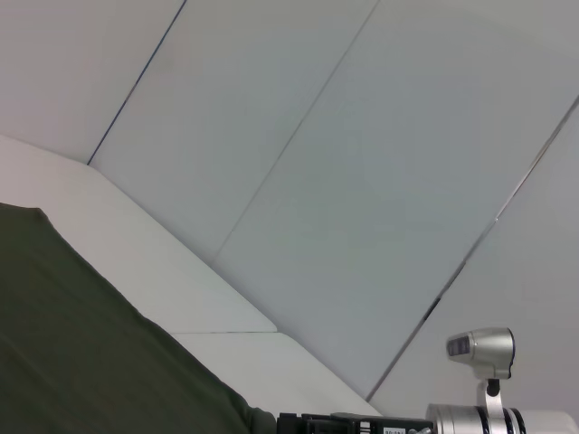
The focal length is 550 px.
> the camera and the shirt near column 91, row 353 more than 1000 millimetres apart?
nope
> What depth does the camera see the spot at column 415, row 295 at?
876 millimetres
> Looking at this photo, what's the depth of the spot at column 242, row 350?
761 millimetres
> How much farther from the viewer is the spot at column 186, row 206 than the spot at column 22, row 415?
695 millimetres
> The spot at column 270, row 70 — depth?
1052 millimetres
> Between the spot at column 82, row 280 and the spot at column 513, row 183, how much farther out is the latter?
191 millimetres
